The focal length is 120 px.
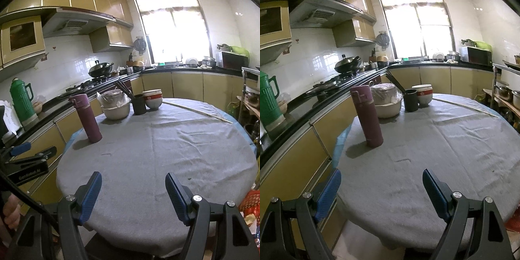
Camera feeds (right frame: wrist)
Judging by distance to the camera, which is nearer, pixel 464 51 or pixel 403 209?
pixel 403 209

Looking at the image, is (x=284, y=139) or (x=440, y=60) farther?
(x=440, y=60)

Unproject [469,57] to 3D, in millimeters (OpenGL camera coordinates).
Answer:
(1119, 1010, -1201)

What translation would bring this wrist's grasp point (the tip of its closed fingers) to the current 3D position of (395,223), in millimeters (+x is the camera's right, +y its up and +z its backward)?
(26, -153, -75)

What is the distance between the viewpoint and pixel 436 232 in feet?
0.555

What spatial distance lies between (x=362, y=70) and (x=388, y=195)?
148.6 centimetres

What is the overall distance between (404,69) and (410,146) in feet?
4.474

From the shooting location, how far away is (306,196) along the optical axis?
0.063 meters

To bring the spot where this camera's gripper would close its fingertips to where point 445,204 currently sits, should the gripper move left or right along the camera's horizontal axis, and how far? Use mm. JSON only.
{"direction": "right", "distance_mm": 49}

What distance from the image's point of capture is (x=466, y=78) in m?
1.264

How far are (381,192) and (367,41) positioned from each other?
185.0 centimetres

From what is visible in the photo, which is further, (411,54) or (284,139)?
(411,54)

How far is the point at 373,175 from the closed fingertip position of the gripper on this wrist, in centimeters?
21.6

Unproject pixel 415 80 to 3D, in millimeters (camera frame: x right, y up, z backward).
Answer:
(341, 642, -1502)

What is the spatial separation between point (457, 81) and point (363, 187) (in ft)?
5.300

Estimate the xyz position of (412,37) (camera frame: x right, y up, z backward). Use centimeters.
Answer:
(39.2, 151.0, -157.3)

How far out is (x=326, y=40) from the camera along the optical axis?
1009mm

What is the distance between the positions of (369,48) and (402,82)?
896 mm

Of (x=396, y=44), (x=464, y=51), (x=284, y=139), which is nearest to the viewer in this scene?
(x=284, y=139)

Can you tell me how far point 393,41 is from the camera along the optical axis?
1.659 metres

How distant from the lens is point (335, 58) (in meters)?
1.222

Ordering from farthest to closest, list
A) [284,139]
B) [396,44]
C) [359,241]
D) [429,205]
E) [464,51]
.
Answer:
[396,44]
[464,51]
[359,241]
[284,139]
[429,205]

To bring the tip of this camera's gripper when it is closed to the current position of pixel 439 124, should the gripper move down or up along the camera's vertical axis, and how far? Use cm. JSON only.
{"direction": "up", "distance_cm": 6.6}

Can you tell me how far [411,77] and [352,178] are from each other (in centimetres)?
148.8

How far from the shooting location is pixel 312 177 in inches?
17.04

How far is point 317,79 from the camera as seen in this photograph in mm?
1038

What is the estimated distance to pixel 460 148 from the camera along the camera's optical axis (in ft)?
1.153
